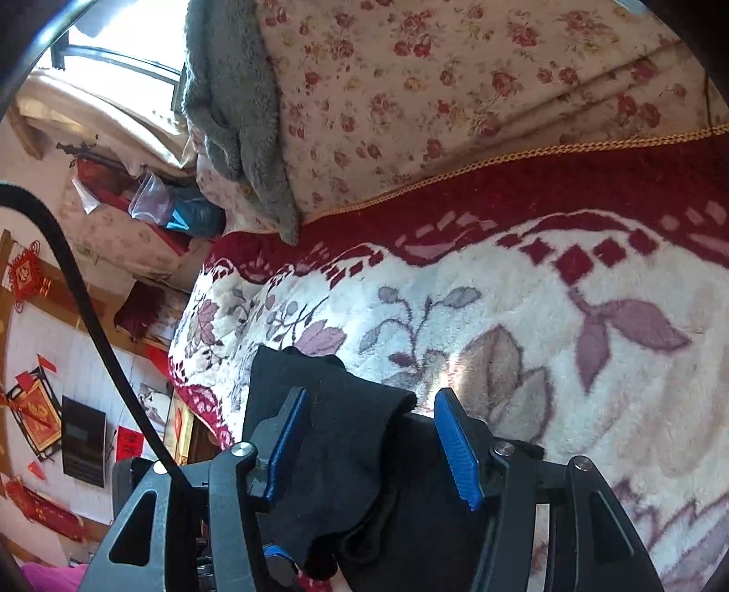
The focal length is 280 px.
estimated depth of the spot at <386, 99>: 25.8 cm
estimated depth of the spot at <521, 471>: 6.3 cm
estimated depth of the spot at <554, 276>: 15.3 cm
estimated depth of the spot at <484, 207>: 23.1 cm
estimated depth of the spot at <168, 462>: 5.5 cm
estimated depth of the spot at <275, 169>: 45.9 cm
